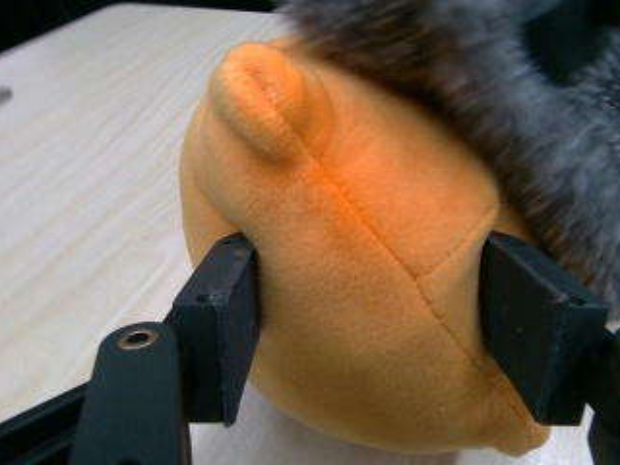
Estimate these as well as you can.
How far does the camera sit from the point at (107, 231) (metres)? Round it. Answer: The point at (107, 231) sits 0.24 metres from the camera.
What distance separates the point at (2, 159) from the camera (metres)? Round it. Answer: Seen from the camera, the point at (2, 159) lies at a depth of 0.31 metres.
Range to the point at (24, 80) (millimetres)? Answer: The range from the camera to the point at (24, 80) is 412 millimetres.
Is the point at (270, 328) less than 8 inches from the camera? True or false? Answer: True
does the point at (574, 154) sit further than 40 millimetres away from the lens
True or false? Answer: True
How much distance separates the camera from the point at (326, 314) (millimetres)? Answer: In this image, the depth of the point at (326, 314) is roughly 84 millimetres.
